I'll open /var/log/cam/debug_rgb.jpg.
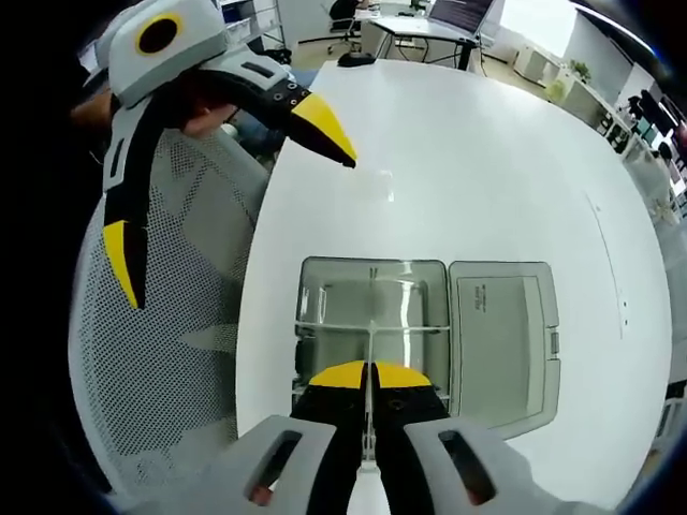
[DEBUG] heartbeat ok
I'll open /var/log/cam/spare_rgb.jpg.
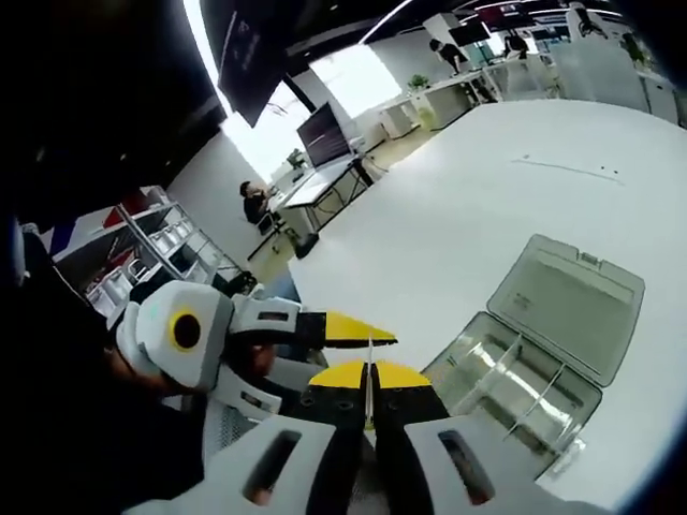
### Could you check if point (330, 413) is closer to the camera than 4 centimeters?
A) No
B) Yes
A)

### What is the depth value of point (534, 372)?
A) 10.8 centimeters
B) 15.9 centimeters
B)

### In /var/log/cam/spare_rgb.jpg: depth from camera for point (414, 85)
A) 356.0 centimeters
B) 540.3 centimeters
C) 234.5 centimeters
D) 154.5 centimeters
A)

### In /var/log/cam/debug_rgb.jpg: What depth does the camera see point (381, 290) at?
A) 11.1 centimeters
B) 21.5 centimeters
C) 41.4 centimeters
B)

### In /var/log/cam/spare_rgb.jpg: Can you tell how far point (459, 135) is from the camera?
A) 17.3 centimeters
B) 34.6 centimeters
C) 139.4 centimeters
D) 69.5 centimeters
D)

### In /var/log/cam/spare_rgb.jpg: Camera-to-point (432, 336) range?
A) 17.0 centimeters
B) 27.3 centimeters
B)

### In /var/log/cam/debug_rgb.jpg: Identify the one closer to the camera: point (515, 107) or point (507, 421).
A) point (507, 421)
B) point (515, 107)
A)

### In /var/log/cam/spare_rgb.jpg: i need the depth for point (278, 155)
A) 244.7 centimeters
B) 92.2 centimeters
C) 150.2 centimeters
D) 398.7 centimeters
D)

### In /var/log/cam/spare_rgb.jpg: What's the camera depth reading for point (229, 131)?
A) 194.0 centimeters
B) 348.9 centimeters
B)

